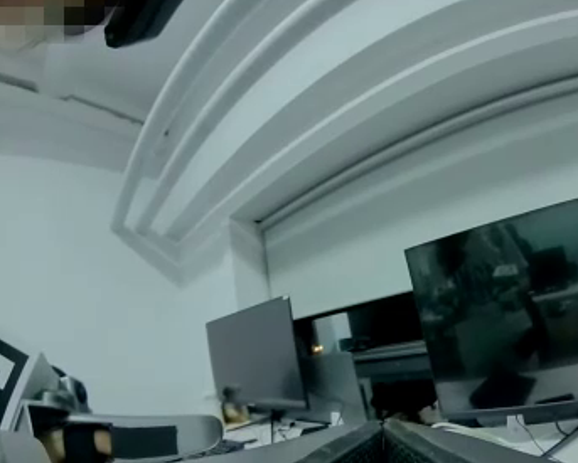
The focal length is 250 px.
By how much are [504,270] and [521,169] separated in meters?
0.552

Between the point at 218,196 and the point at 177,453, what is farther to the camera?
the point at 218,196

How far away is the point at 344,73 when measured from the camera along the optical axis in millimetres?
904

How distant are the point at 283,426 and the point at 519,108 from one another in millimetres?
1421

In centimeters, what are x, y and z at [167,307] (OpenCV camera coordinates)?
(-86.1, 47.5, 176.5)

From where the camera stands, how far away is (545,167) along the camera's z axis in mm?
543

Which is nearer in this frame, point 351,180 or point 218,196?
point 351,180

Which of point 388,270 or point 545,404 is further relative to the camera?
point 388,270

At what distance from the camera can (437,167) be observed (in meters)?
0.830

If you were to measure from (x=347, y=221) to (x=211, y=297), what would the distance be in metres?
0.932

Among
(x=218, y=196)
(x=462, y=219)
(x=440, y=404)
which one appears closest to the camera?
(x=440, y=404)

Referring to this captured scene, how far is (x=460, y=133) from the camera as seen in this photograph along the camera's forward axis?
0.784 metres

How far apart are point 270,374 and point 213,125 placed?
40.10 inches

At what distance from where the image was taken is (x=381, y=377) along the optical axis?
896 mm

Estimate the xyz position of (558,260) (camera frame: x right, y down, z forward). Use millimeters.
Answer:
(403, 17, 246)

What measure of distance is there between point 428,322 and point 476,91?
0.805m

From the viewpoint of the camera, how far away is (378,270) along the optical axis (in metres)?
0.933

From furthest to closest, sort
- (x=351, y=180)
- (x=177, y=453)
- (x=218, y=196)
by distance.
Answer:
(x=218, y=196), (x=351, y=180), (x=177, y=453)

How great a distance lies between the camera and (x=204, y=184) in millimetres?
1501

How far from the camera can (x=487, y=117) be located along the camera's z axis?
71.3 cm

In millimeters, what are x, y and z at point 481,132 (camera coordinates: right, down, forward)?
(626, -396, 728)

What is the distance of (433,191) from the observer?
822 millimetres

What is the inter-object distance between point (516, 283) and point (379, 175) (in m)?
0.782
